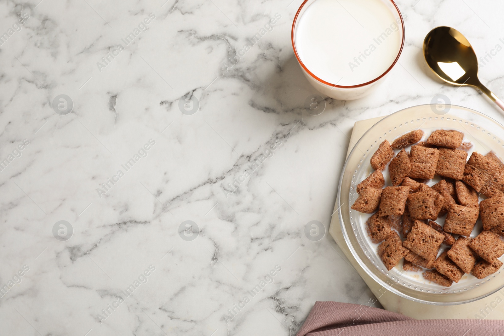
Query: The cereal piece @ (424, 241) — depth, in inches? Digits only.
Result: 13.3
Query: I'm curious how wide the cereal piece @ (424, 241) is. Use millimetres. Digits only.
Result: 24
